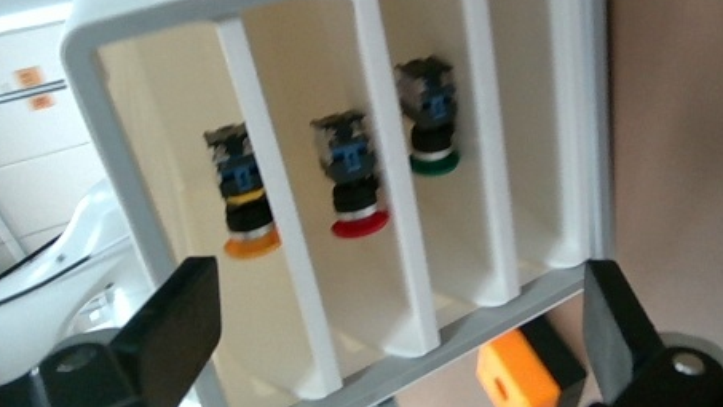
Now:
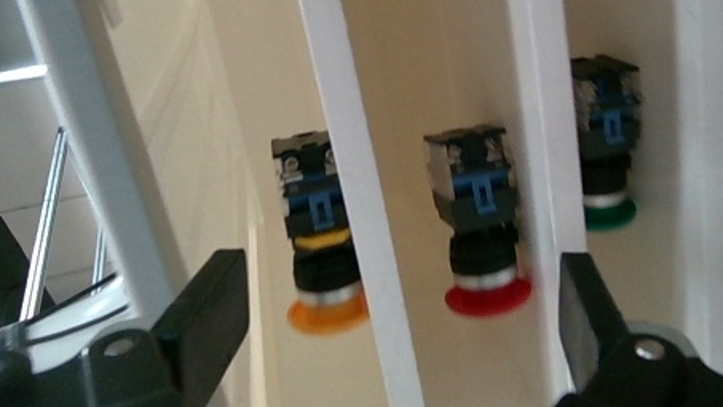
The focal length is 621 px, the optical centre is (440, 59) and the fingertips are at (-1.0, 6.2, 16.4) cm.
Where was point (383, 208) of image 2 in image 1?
[285, 175]
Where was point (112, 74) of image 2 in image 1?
[120, 118]
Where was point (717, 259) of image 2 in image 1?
[501, 187]
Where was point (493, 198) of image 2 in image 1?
[359, 160]
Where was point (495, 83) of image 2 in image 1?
[355, 86]
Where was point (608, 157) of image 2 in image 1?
[437, 126]
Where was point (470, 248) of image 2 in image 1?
[345, 193]
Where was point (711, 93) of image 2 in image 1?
[488, 88]
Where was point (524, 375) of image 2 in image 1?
[388, 273]
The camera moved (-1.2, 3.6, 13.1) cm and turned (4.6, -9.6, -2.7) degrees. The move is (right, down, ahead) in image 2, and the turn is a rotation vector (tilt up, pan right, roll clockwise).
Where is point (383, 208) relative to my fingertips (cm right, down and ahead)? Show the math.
In image 1: (285, 175)
Lens distortion: small, but the shift is too small to rely on once the turn is undone
Estimated depth ~ 18.9 cm
Right of the camera = (x - centre x) * depth / focal length = (383 - 440) * 18.9 / 621 = -1.7 cm
Down from the camera = (y - centre y) * depth / focal length = (208 - 59) * 18.9 / 621 = 4.5 cm
From the fingertips = (right, down, depth) - fingertips = (-1.7, 4.5, 18.9) - (-1.0, 6.2, 16.4) = (-0.7, -1.7, 2.5) cm
Between the fingers? no
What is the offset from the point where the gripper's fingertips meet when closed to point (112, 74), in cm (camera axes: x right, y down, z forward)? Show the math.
In image 1: (120, 118)
Lens distortion: small
Without the rotation = (120, 118) rotated by (-4.6, 9.6, 2.7) degrees = (237, 151)
Shift in x = 237 - 112 = 125 px
Pixels from centre = 237 - 440 = -203 px
Depth = (focal length * move right - pixels from centre * move ahead) / shift = (621 * (-1.2) - (-203) * 13.1) / 125 = (-745.2 - (-2659.3)) / 125 = 1914.1 / 125 = 15.3 cm
Right of the camera = (x - centre x) * depth / focal length = (112 - 440) * 15.3 / 621 = -8.1 cm
Down from the camera = (y - centre y) * depth / focal length = (74 - 59) * 15.3 / 621 = 0.4 cm
From the fingertips = (right, down, depth) - fingertips = (-8.1, 0.4, 15.3) - (-1.0, 6.2, 16.4) = (-7.1, -5.8, -1.1) cm
Between the fingers? no
